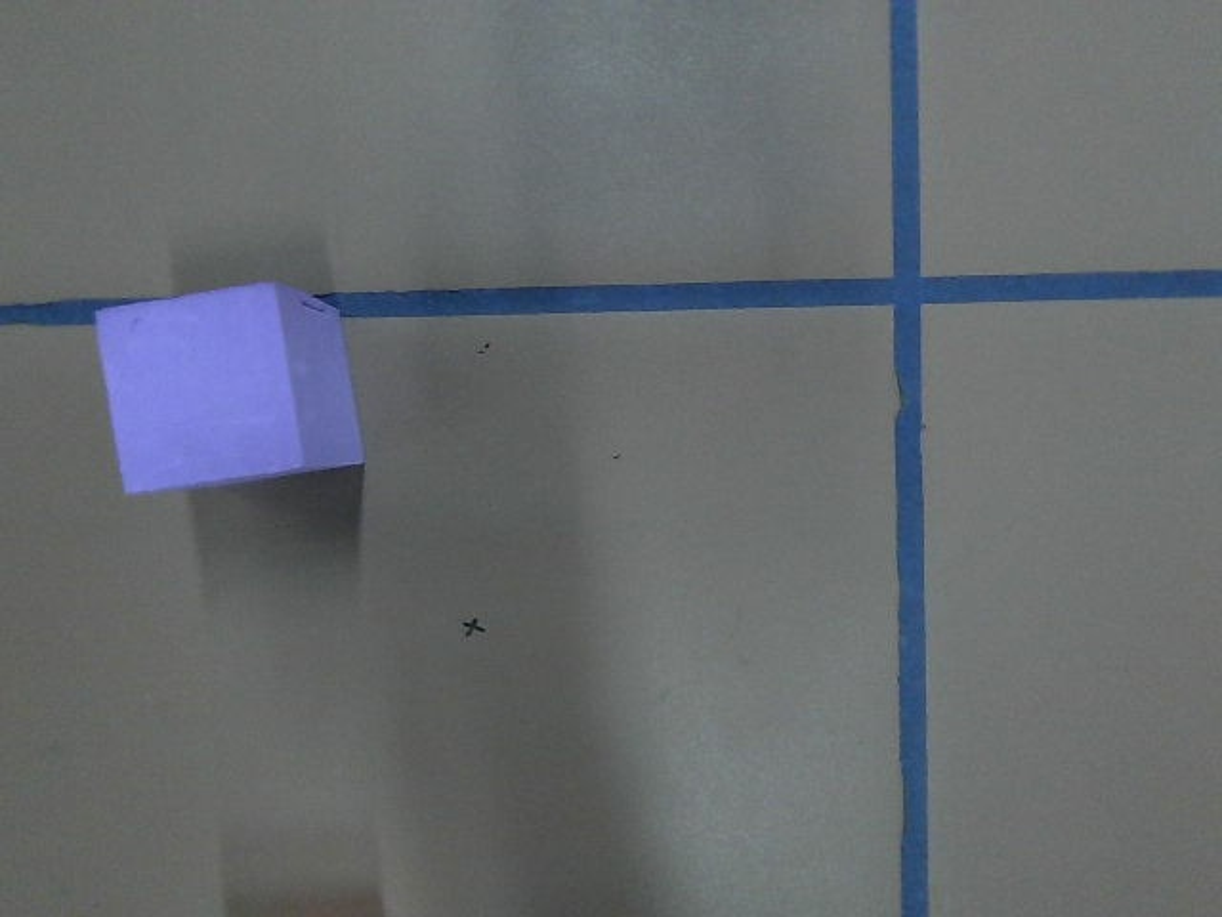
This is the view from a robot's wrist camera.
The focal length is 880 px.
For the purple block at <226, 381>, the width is 7.9 centimeters.
